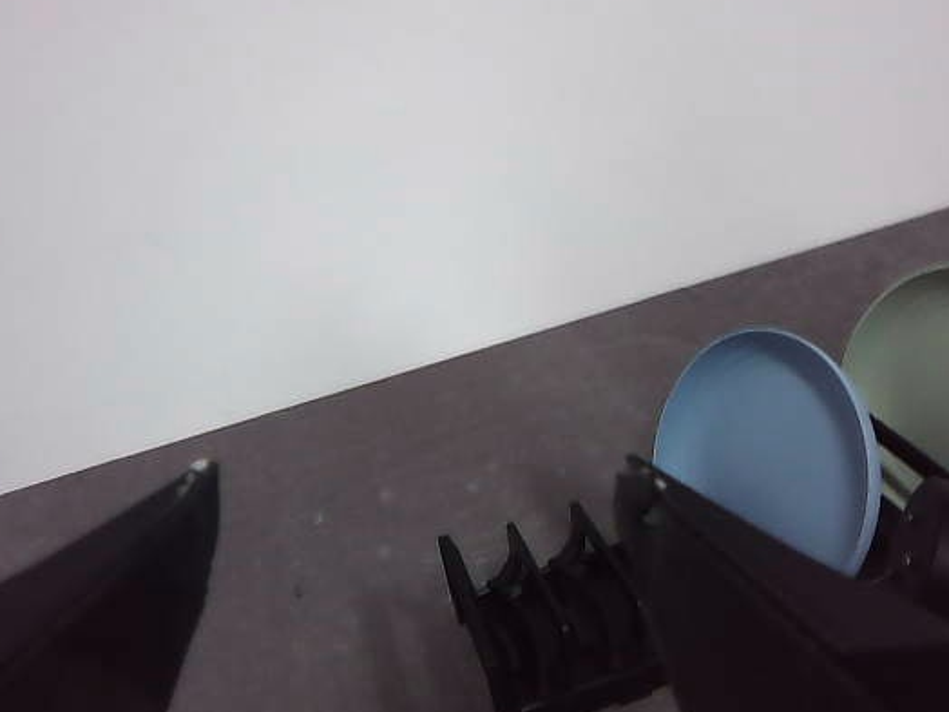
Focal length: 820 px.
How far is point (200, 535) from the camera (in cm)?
11.9
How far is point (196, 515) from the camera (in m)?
0.117
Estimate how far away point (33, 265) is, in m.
0.802
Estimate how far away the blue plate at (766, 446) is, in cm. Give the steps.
Physical size ≈ 16.6 cm
Edges: (681, 375), (882, 492)
Size in the image = √((882 - 681)² + (492 - 375)²) = 233 px
Distance from the camera = focal length · physical size / size in the image = 820 · 16.6 / 233 = 58.4 cm
